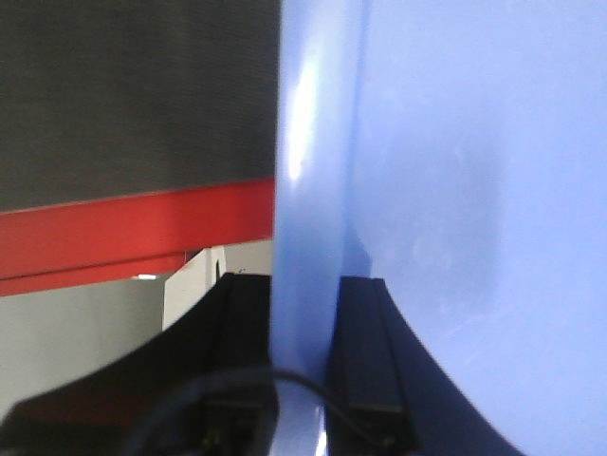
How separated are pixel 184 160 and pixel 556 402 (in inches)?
7.72

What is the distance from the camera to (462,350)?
0.495 ft

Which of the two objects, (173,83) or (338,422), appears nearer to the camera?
(338,422)

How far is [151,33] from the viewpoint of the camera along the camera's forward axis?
0.764ft

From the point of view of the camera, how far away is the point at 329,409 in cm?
8.1

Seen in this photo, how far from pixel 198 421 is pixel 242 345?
15 mm

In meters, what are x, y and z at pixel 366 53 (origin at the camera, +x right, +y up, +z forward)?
(0.020, 0.041, 0.125)

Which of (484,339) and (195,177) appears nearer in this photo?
(484,339)

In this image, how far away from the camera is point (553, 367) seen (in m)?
0.158

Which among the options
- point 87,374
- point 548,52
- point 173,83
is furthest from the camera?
point 173,83

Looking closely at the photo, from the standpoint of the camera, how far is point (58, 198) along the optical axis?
0.249 m

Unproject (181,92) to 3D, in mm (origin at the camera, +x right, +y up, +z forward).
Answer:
(-57, 59, 243)

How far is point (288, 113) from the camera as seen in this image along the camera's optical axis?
8.1 cm

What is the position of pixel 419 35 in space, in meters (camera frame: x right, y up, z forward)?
(0.034, 0.046, 0.125)

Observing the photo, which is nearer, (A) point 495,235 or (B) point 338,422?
(B) point 338,422

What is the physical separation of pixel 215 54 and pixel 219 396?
199 millimetres

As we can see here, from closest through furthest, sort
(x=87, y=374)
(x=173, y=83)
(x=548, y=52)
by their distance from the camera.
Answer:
(x=87, y=374) → (x=548, y=52) → (x=173, y=83)

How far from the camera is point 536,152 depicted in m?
0.140

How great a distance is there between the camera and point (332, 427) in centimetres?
8.0

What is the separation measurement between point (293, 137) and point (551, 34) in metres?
0.095

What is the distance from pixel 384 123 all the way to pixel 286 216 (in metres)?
0.056

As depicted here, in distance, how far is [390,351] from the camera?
80 mm

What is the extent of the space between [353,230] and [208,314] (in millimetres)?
58
